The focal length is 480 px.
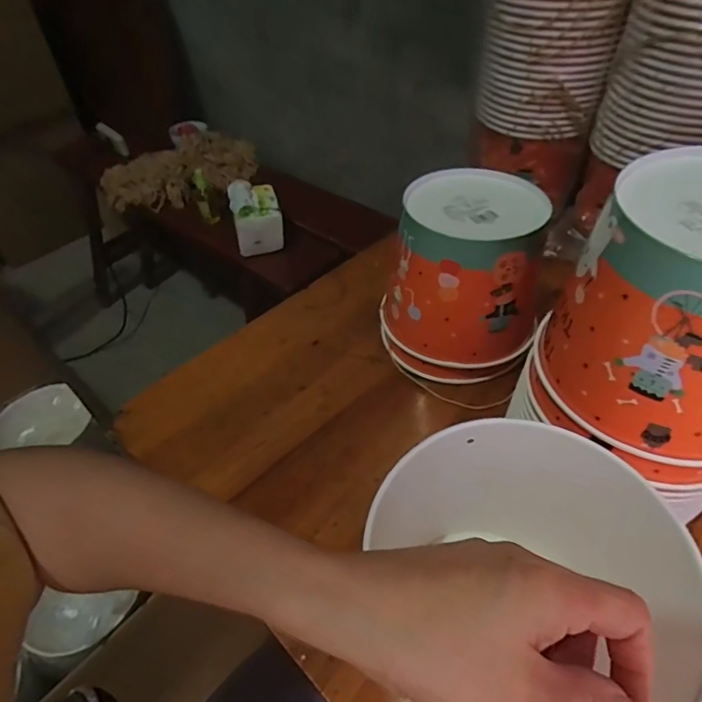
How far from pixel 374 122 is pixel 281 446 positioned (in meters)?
1.008

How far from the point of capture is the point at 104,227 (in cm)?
142.2

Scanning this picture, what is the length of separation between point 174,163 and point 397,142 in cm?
53.9

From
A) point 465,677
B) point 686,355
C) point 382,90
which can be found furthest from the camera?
point 382,90

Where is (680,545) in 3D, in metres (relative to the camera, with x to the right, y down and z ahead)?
(0.168, 0.099, 0.245)

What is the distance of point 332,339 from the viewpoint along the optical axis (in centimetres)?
53.9

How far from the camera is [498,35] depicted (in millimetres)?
529

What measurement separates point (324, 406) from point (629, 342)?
281 millimetres

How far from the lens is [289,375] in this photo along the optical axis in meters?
0.503

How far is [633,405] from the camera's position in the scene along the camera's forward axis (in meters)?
0.294

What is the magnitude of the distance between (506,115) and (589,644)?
1.825ft

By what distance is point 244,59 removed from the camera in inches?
47.93

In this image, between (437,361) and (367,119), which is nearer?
(437,361)

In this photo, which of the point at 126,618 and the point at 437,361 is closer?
the point at 437,361

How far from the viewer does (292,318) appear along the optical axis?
560mm

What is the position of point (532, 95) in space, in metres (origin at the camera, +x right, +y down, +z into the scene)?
(0.204, -0.288, 0.542)

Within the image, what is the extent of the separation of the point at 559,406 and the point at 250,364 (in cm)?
30.9

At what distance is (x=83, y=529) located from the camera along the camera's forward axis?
23.2 cm

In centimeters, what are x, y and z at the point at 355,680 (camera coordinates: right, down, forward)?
(0.3, 22.0, 32.1)

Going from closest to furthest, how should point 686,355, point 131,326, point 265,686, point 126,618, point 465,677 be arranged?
point 465,677 < point 686,355 < point 265,686 < point 126,618 < point 131,326

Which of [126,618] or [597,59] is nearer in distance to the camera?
[597,59]

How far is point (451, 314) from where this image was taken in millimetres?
443

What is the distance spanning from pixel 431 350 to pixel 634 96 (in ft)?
1.062
